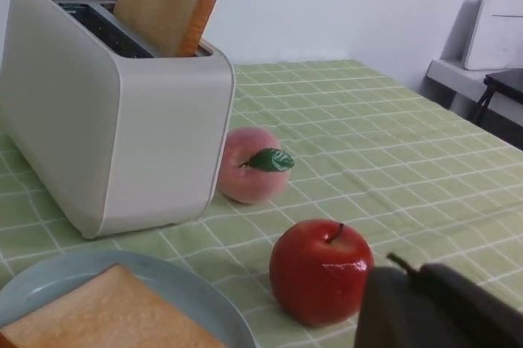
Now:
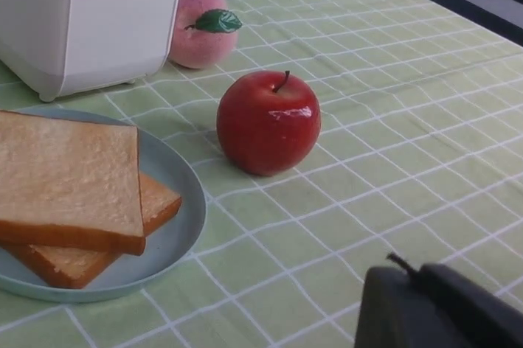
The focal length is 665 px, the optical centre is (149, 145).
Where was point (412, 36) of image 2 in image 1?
[465, 169]
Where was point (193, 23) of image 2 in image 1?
[247, 161]
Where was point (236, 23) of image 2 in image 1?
[289, 162]
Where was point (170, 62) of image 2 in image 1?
[223, 196]
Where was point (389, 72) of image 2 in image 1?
[443, 210]
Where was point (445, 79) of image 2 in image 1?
[501, 219]
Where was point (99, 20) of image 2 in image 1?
[158, 167]
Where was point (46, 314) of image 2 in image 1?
out of view
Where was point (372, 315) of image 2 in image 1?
on the gripper
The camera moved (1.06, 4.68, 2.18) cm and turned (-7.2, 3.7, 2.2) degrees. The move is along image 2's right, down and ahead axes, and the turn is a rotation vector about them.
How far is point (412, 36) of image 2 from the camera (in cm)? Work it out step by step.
In image 1: (465, 169)
Lens distortion: small
With the camera's turn undone = (465, 169) rotated by (7.2, -3.7, -2.2) degrees = (414, 75)
Disparity in y = 75 − 36 = 39 px
Pixels from centre = 75 − 145 = -70 px
Depth = (focal length × move down − pixels from centre × move ahead) ÷ disparity = (665 × 4.68 − (-70) × 2.18) ÷ 39 = (3112.2 − (-152.6)) ÷ 39 = 3264.8 ÷ 39 = 83.7 cm
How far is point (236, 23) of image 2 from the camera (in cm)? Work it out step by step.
In image 1: (289, 162)
Lens distortion: small
With the camera's turn undone = (289, 162) rotated by (7.2, -3.7, -2.2) degrees = (244, 74)
Disparity in y = 74 − 23 = 51 px
Pixels from centre = 74 − 145 = -71 px
Depth = (focal length × move down − pixels from centre × move ahead) ÷ disparity = (665 × 4.68 − (-71) × 2.18) ÷ 51 = (3112.2 − (-154.78)) ÷ 51 = 3266.98 ÷ 51 = 64.1 cm
